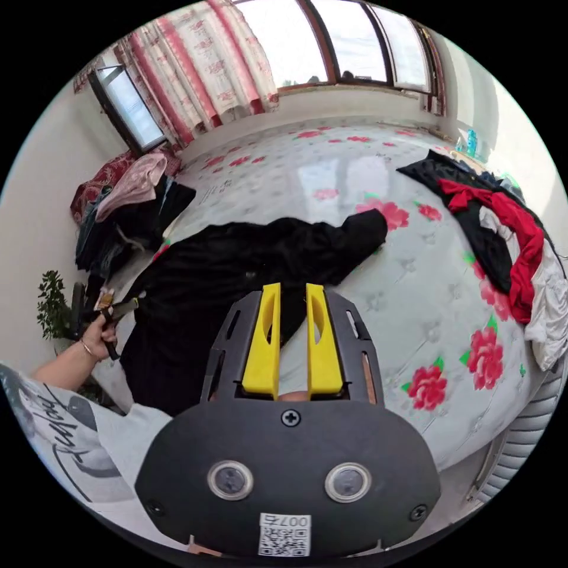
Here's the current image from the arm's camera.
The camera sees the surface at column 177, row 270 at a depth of 60 centimetres.
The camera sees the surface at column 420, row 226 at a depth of 44 centimetres.
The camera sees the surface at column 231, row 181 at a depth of 97 centimetres.
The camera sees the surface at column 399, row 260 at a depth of 41 centimetres.
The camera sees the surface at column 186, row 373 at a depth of 40 centimetres.
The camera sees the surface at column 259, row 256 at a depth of 51 centimetres.
